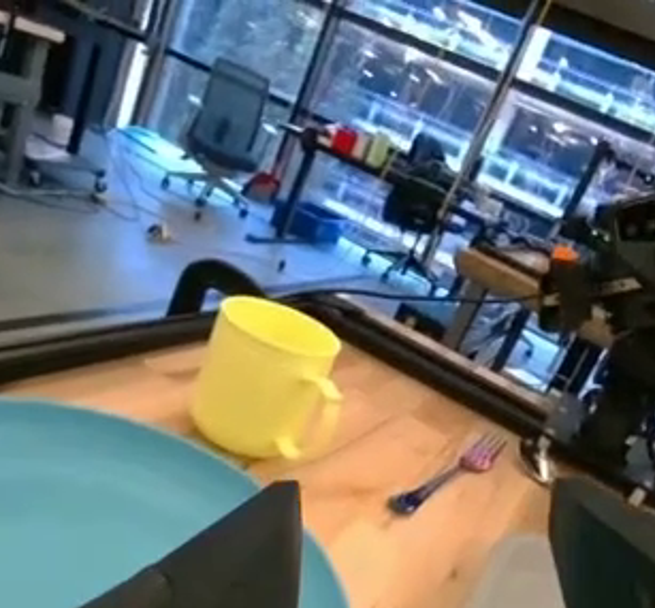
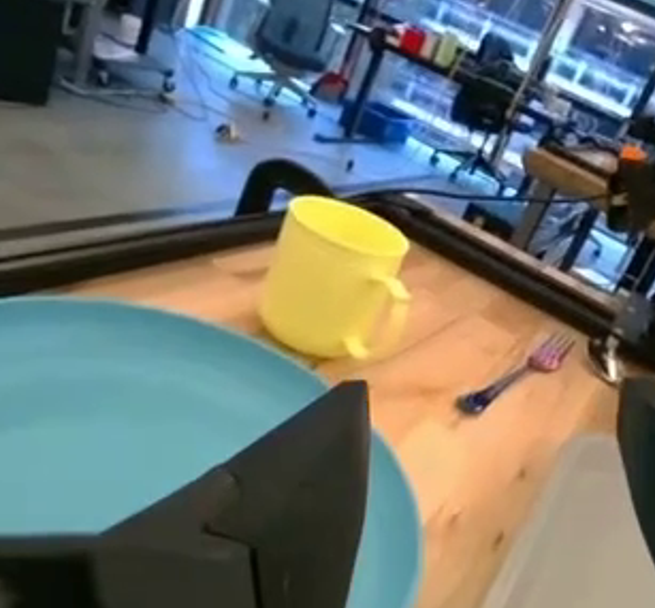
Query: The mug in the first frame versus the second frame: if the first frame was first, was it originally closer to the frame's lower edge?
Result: Yes
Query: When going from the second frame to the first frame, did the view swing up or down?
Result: Up
